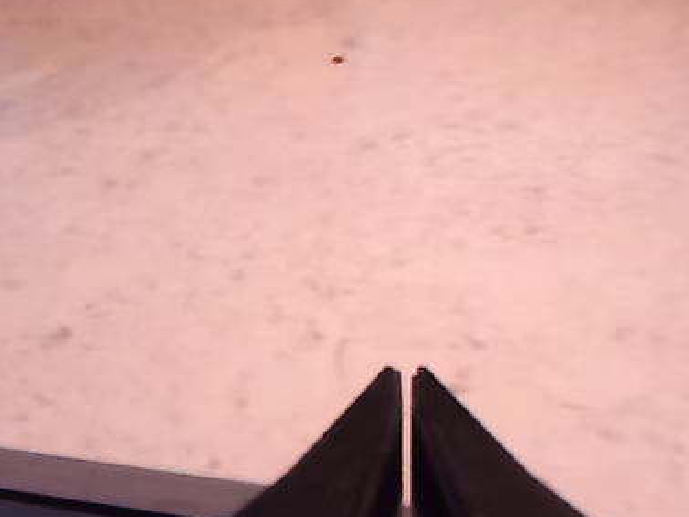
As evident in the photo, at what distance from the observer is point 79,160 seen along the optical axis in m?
0.335

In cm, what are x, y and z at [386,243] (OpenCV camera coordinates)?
(1.4, -0.5, 28.1)

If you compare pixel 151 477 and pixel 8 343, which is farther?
pixel 8 343

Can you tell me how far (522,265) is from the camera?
0.268m

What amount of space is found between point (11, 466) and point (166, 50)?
9.76 inches

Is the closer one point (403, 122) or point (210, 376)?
point (210, 376)

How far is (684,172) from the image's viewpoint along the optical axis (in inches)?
12.04

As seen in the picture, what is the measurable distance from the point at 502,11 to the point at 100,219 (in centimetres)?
24.8

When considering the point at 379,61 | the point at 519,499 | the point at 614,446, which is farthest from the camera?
the point at 379,61

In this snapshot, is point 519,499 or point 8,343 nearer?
point 519,499

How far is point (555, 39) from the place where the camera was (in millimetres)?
406

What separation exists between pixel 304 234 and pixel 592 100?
151mm

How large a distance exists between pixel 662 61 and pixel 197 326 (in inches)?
10.11

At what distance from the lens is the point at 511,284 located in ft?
0.855

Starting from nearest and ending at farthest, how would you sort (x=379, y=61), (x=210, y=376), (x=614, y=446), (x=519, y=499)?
(x=519, y=499)
(x=614, y=446)
(x=210, y=376)
(x=379, y=61)

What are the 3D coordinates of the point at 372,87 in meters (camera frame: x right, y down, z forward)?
(0.012, -0.078, 0.375)

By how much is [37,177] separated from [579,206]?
8.01 inches

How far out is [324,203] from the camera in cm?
30.2

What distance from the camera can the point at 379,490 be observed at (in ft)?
0.324

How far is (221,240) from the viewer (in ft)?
0.944

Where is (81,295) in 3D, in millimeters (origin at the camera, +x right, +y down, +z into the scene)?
(-82, 11, 268)

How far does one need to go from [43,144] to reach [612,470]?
25.6cm

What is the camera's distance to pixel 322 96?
1.215 feet
